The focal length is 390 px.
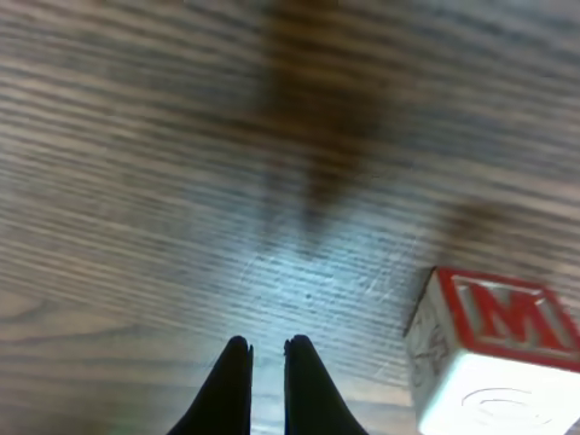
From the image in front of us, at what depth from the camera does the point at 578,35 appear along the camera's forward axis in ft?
0.261

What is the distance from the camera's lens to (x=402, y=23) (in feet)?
0.266

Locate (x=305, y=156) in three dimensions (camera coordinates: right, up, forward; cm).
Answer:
(0.3, 1.5, 9.7)

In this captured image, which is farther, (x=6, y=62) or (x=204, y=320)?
(x=204, y=320)

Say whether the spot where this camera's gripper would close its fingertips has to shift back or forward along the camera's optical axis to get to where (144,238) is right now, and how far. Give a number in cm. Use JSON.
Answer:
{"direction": "forward", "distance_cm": 2.0}

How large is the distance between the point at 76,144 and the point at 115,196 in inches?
0.67

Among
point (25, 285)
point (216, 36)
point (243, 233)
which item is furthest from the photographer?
point (25, 285)

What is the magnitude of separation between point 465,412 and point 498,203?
5.0 centimetres

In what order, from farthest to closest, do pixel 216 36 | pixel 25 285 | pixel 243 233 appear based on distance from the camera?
pixel 25 285
pixel 243 233
pixel 216 36

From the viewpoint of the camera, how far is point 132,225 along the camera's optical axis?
11.3 cm

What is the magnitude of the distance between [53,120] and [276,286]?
0.252 feet

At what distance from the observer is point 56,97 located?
3.76 inches

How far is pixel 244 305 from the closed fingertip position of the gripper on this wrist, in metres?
0.030

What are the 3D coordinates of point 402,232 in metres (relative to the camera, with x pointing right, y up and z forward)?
(0.029, -0.004, 0.105)

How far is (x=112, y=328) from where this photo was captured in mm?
136

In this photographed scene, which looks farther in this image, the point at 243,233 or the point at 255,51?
the point at 243,233

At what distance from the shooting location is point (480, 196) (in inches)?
3.86

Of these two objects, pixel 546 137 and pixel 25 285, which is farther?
pixel 25 285

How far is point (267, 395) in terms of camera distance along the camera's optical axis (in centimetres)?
14.4

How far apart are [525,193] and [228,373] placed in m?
0.079

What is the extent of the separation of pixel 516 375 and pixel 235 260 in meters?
0.073

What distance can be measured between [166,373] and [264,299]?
0.187 feet

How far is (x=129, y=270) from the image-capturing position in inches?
4.78

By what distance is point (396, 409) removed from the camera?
14.0 cm

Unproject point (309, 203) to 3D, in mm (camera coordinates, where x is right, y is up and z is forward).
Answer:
(5, 4, 104)

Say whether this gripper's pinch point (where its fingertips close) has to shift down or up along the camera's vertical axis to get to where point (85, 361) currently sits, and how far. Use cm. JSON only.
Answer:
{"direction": "down", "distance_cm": 2.3}

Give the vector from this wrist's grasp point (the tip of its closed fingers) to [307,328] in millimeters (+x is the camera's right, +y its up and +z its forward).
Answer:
(13, -1, 31)
